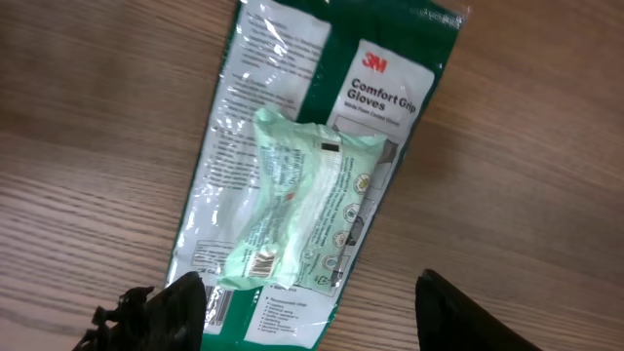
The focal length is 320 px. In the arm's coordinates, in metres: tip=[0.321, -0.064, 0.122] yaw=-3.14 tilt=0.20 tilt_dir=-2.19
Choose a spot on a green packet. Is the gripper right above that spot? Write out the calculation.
Green packet: pixel (336, 61)
Going straight down, the gripper lands at: (293, 191)
Offset right in the image ≈ 0.028 m
Offset up in the image ≈ 0.071 m
Image right, in the arm's axes = (cos(yaw), sin(yaw)) = (cos(-3.14), sin(-3.14)) = (-1.000, -0.002)
Image up, in the arm's axes = (-sin(yaw), cos(yaw)) = (0.002, -1.000)
Move = offset right · image right + offset up · image up = 0.028 · (-1.000, -0.002) + 0.071 · (0.002, -1.000) = (-0.028, -0.071) m
New position = tip + move = (0.321, -0.064) + (-0.028, -0.071) = (0.293, -0.135) m
Distance to move = √((-0.028)² + (-0.071)²) = 0.076 m
Lined up (within 0.02 m)? 0.076 ≥ 0.02, so no
